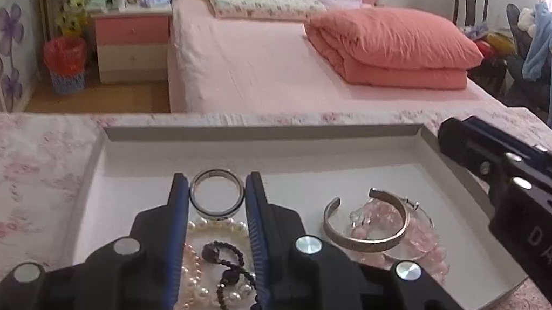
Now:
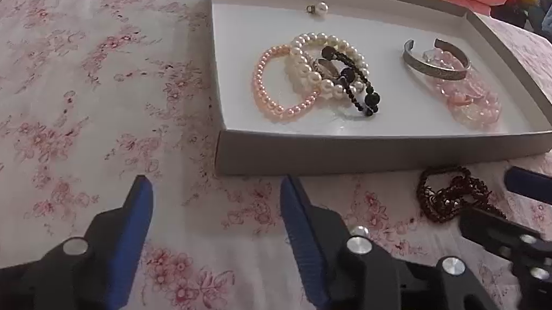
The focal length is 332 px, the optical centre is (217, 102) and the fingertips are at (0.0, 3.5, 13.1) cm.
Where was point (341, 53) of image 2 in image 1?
[229, 245]
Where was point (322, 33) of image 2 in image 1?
[214, 217]
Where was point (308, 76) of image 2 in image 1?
[182, 281]
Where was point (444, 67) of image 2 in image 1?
[370, 236]
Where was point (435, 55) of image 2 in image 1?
[365, 214]
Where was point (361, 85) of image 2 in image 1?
[248, 289]
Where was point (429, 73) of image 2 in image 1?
[350, 246]
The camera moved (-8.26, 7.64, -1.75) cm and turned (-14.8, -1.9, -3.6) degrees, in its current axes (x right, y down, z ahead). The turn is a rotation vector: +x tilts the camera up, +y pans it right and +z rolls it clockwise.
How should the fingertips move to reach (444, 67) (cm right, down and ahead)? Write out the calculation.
In image 1: (370, 236)
Lens distortion: too large to triangulate
Estimated depth ≈ 24.7 cm
Right of the camera ≈ 20.4 cm
Down from the camera ≈ -3.2 cm
Offset = (right, down, depth) − fingertips = (20.4, -3.2, 24.7) − (0.0, 3.5, 13.1) = (20.4, -6.7, 11.6) cm
Between the fingers? no
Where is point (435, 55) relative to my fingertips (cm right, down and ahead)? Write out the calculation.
In image 1: (365, 214)
Lens distortion: too large to triangulate
Estimated depth ≈ 25.6 cm
Right of the camera ≈ 20.1 cm
Down from the camera ≈ -4.3 cm
Offset = (right, down, depth) − fingertips = (20.1, -4.3, 25.6) − (0.0, 3.5, 13.1) = (20.1, -7.8, 12.5) cm
Between the fingers? no
